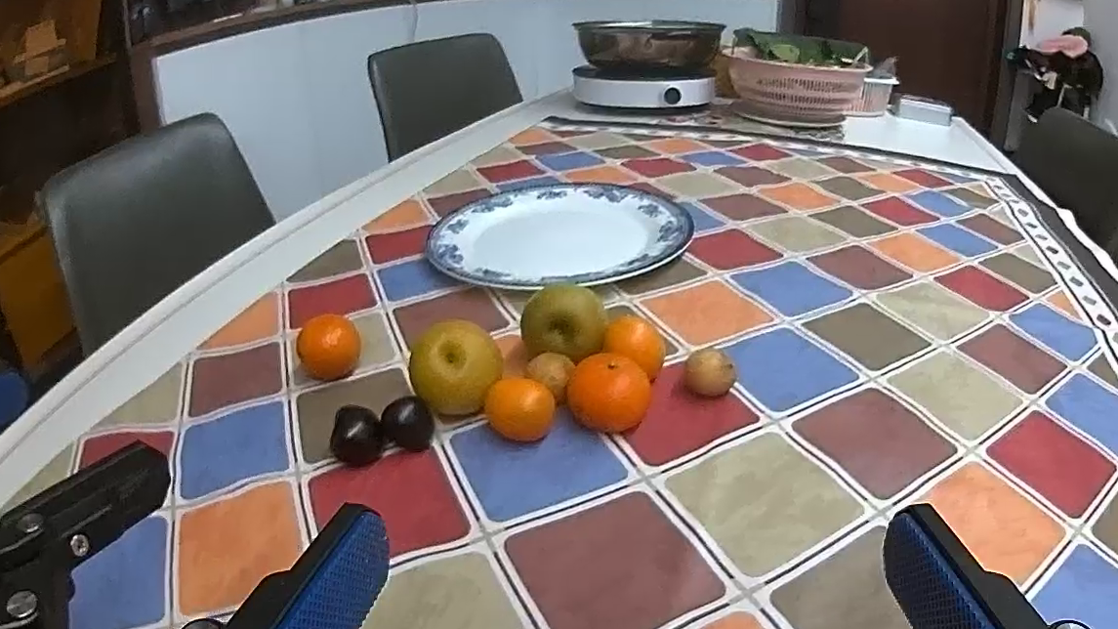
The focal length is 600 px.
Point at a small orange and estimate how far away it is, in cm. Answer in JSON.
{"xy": [608, 390], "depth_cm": 28.1}
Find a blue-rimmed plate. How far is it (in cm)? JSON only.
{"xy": [549, 231], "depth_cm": 50.2}
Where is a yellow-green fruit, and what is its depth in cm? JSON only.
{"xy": [457, 358], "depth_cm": 28.2}
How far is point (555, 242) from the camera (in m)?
0.484
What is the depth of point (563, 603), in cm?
21.0
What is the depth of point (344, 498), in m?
0.248
